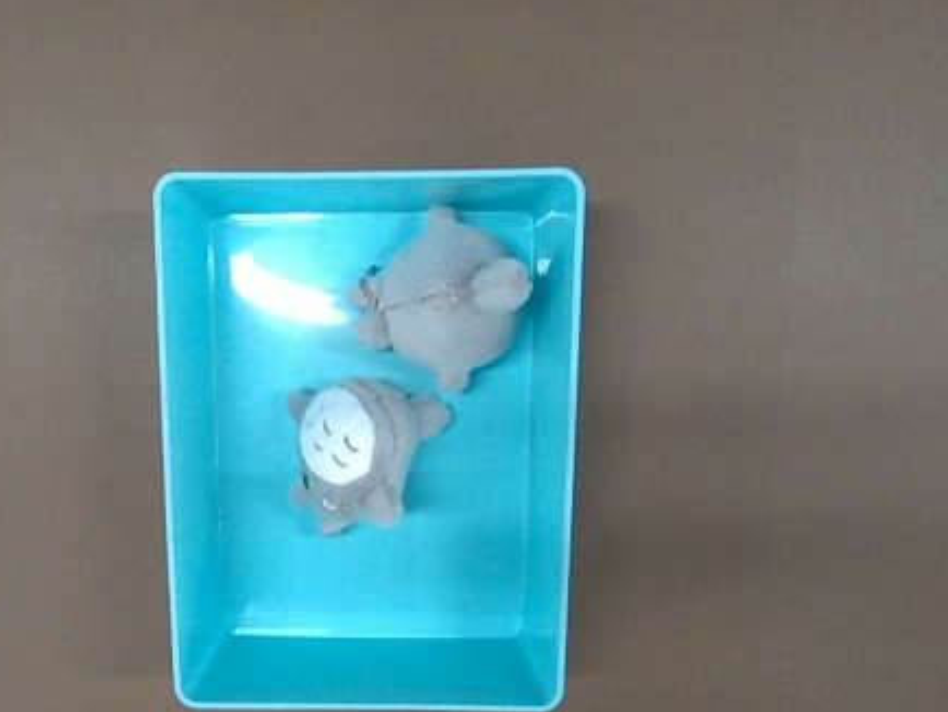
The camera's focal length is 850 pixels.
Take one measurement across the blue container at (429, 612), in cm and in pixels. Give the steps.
Real size ≈ 32.4 cm
Opposite edges: (370, 173), (370, 708)
Apparent size = 708 − 173 = 535 px
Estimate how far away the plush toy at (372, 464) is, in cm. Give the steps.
Real size ≈ 9.6 cm
Opposite edges: (368, 377), (375, 521)
Apparent size = √((375 − 368)² + (521 − 377)²) = 144 px
Depth = focal length × real size ÷ apparent size = 850 × 9.6 ÷ 144 = 56.7 cm
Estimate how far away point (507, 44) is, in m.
0.55
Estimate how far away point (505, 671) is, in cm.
56.8
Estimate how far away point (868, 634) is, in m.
0.61
